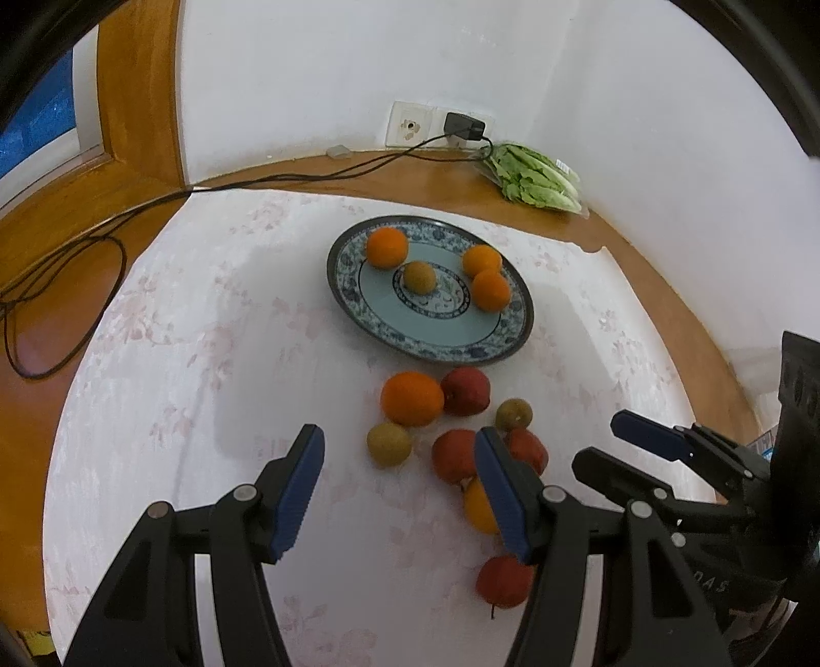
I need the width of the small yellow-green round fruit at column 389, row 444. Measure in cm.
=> About 2.5 cm
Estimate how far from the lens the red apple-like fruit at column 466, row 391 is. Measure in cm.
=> About 18.3 cm
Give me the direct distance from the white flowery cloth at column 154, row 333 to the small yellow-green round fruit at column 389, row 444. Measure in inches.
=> About 7.4 in
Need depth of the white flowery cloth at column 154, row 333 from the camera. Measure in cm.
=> About 18.1 cm
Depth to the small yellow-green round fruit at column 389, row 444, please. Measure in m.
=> About 0.161 m
